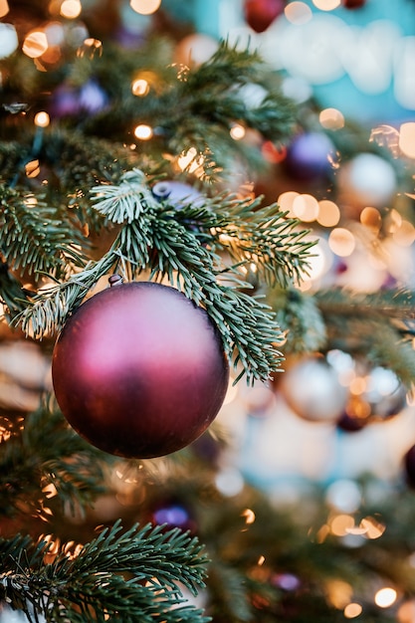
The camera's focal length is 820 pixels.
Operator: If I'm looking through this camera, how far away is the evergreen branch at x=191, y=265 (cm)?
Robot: 39.8 centimeters
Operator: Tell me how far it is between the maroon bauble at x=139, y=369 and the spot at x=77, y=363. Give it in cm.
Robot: 3.0 centimeters
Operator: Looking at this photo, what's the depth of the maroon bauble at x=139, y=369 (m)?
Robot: 0.364 meters
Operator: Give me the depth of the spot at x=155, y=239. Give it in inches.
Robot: 15.6 inches
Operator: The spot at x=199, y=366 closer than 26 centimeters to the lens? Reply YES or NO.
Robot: NO
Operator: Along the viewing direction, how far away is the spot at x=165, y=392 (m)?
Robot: 0.366 meters
